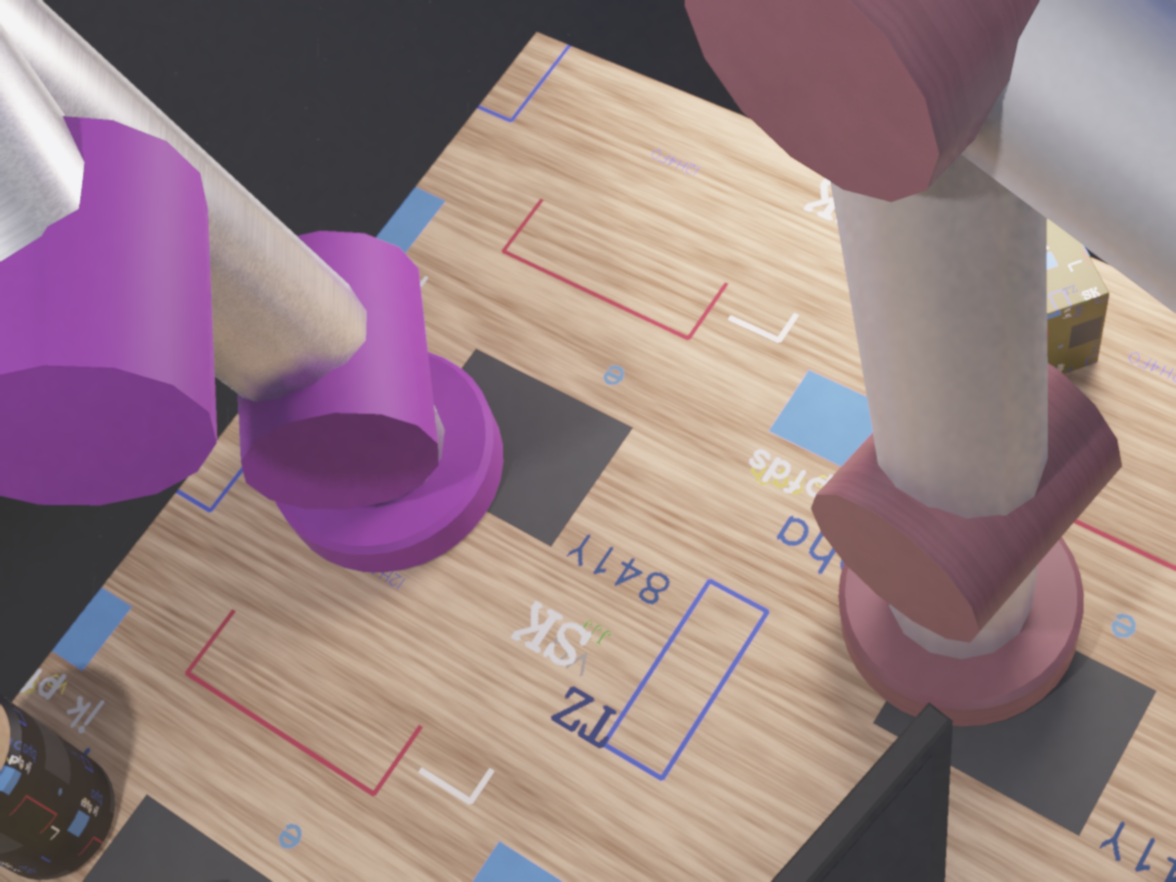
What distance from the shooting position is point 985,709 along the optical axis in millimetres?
909

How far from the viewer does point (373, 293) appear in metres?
0.938

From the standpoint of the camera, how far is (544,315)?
111.0cm

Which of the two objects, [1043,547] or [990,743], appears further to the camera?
[990,743]

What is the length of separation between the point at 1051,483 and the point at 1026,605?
137mm

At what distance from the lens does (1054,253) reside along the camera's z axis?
97.5cm

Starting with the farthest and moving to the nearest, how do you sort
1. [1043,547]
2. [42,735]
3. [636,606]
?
[636,606], [42,735], [1043,547]

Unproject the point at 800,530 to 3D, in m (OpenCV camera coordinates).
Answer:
(0.125, 0.053, 1.008)

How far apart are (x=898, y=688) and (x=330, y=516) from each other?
35.0 cm

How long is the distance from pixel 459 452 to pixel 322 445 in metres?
0.131

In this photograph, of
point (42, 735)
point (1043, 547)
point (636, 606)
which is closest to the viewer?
point (1043, 547)

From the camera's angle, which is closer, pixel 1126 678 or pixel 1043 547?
pixel 1043 547

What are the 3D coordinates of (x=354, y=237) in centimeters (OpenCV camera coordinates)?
(-13.0, -11.3, 95.3)

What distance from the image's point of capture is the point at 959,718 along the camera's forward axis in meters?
0.923

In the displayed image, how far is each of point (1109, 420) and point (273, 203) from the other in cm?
154.8

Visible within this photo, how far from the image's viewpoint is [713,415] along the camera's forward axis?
105.4cm

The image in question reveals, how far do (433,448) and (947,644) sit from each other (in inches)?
11.64

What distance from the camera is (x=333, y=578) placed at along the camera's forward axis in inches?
41.21

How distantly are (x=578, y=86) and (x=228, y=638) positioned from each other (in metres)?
0.451

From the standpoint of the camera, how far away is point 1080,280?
3.163ft

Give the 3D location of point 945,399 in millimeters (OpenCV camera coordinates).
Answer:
(143, -17, 685)

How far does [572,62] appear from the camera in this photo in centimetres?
120.4
